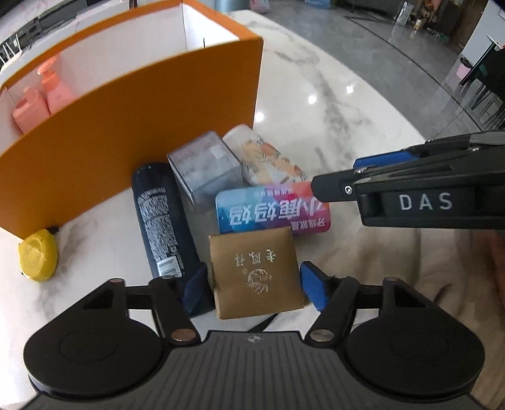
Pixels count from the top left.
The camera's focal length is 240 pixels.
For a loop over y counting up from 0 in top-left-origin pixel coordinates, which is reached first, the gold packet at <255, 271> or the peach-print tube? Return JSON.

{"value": "the peach-print tube"}

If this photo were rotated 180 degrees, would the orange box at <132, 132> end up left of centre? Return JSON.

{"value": "no"}

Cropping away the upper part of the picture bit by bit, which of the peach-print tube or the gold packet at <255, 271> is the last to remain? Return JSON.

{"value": "the gold packet"}

